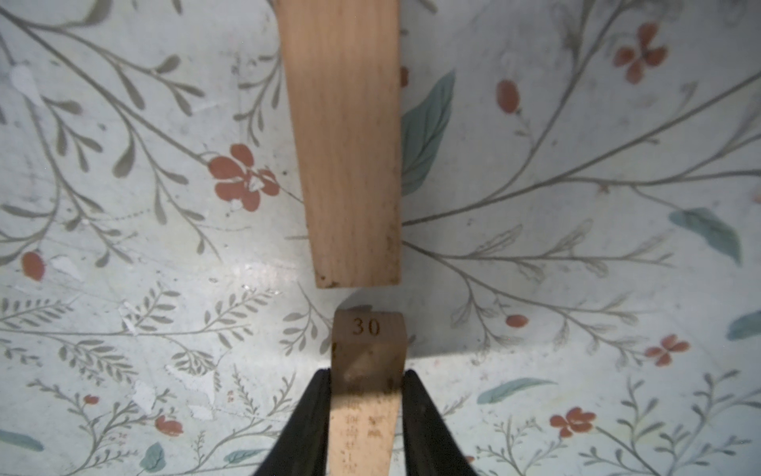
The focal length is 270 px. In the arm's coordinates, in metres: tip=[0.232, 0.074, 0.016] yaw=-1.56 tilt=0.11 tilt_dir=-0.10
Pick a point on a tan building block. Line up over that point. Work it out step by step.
Tan building block: at (368, 341)
Going straight down, the gripper lands at: (370, 385)
Error right in the picture ≈ -0.001 m
Error up in the picture ≈ 0.023 m
Picture right, in the arm's axes = (cos(yaw), sin(yaw)) = (cos(-1.56), sin(-1.56)) = (0.011, -1.000)
Picture up, in the arm's axes = (-sin(yaw), cos(yaw)) = (1.000, 0.011)
Move = error right × picture right + error up × picture up = -0.001 × (0.011, -1.000) + 0.023 × (1.000, 0.011) = (0.023, 0.001) m
Goal = tip + move = (0.232, 0.074) + (0.023, 0.001) = (0.255, 0.075) m
Length of the move = √(0.023² + 0.001²) = 0.023 m
Already lined up (within 0.02 m)? 0.023 ≥ 0.02, so no
